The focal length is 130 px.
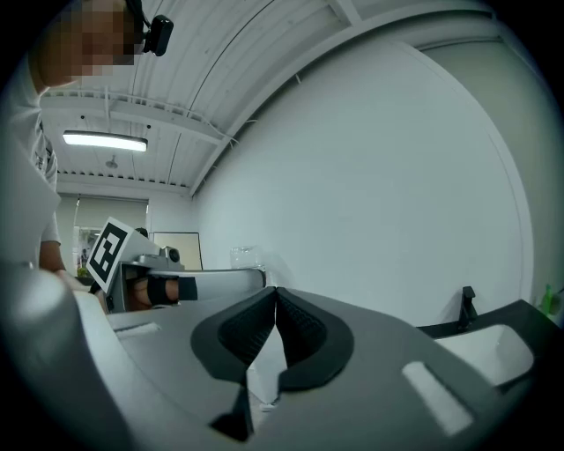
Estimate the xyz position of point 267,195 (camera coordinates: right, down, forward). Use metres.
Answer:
(-0.130, -0.239, 1.138)

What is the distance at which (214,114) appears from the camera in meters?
1.292

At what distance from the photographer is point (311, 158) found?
85.2 centimetres

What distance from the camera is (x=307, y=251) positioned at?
847 mm

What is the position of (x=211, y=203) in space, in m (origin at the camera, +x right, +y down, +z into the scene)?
(-1.203, -0.335, 2.108)

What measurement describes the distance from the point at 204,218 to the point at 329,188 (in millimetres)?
2424

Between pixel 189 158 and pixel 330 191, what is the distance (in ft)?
8.147

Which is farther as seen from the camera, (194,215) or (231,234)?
(194,215)

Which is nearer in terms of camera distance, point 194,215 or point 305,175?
point 305,175

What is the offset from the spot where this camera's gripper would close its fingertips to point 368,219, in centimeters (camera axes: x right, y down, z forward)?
(44.6, -7.2, 50.2)

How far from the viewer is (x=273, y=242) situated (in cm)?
105.7

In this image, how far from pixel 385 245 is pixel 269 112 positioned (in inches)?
63.83

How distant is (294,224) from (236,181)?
40.74 inches

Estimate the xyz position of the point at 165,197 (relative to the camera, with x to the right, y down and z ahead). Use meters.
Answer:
(-2.760, -0.608, 2.516)

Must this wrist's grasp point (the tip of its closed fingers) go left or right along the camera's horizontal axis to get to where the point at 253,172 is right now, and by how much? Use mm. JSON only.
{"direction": "left", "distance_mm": 294}

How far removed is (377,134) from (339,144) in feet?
0.761

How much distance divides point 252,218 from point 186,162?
2000 mm

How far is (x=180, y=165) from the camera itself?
80.64 inches

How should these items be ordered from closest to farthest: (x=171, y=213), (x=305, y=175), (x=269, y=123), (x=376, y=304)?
1. (x=376, y=304)
2. (x=305, y=175)
3. (x=269, y=123)
4. (x=171, y=213)

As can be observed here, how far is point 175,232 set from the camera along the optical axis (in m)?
2.436

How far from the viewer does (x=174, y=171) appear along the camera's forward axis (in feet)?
7.127

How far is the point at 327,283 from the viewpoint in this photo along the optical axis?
73.8cm

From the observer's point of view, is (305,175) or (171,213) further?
(171,213)

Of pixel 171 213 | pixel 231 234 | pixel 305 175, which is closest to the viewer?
pixel 305 175

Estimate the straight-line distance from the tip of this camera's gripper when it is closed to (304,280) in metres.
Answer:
0.826

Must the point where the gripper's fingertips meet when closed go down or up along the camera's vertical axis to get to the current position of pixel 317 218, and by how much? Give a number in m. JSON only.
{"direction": "up", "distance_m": 0.082}

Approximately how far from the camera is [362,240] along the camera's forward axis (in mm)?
624
